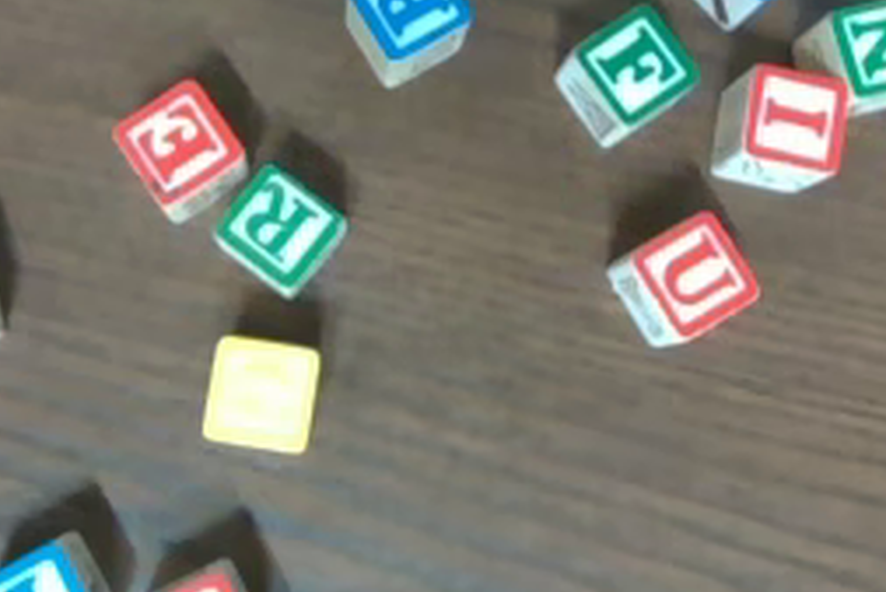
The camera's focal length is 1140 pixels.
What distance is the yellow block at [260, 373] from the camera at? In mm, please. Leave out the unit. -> 332
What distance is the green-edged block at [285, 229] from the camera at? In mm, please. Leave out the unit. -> 339
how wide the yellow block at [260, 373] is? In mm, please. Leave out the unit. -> 29
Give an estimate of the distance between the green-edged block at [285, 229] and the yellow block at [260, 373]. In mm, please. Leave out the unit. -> 43
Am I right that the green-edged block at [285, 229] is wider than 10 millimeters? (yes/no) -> yes
